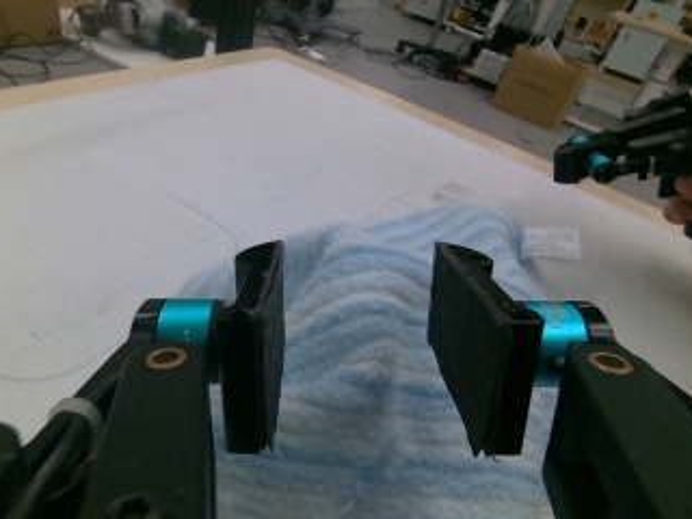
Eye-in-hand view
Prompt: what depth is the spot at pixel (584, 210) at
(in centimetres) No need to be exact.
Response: The depth is 45 cm.

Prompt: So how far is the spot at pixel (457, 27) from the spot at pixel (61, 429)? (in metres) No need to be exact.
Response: It comes to 4.26 m.

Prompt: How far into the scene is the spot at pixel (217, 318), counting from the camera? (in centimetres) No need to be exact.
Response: Somewhere near 8 cm.

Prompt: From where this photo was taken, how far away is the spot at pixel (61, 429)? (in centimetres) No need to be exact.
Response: Around 6 cm.

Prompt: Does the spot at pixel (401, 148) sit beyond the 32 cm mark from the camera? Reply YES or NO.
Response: YES

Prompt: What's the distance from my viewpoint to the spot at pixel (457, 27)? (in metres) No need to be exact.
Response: I'd say 3.77 m.

